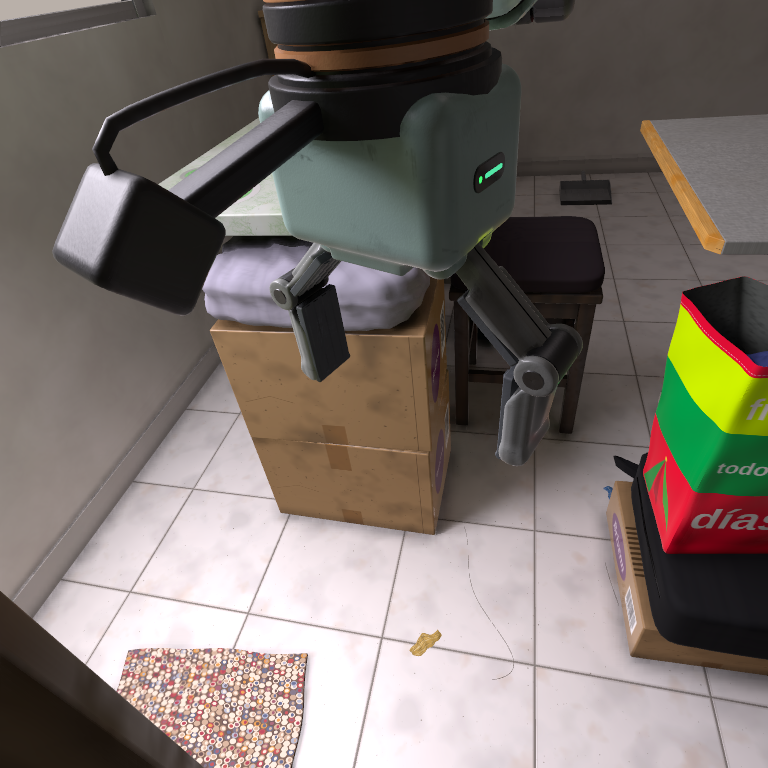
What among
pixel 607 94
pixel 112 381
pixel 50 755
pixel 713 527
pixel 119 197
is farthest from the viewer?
pixel 607 94

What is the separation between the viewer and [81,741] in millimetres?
200

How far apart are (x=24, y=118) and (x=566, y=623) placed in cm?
152.7

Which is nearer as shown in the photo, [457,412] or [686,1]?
[457,412]

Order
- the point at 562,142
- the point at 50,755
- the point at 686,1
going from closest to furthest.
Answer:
1. the point at 50,755
2. the point at 686,1
3. the point at 562,142

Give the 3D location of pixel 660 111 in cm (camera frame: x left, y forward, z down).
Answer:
(-141.8, 262.5, -139.7)

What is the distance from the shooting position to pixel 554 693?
0.935 meters

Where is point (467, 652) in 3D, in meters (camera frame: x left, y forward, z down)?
(-0.164, 1.005, 0.527)

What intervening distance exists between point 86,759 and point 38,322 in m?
1.162

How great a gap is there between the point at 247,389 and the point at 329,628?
527 millimetres

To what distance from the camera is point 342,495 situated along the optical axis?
119.3 cm

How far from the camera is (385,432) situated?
1023 millimetres

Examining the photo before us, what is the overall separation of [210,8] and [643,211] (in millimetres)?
2003

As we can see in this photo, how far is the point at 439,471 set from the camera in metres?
1.207

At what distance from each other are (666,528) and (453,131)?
92.8 centimetres

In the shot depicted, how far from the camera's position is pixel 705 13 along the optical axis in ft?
7.696

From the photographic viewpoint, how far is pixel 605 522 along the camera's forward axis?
1192mm

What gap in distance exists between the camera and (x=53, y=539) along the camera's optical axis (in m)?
1.207

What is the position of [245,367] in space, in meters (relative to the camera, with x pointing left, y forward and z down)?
(0.266, 0.983, -0.032)

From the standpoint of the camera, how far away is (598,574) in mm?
1098

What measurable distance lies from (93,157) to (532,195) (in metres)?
2.159

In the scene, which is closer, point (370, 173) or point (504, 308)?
point (370, 173)

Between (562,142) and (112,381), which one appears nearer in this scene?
(112,381)
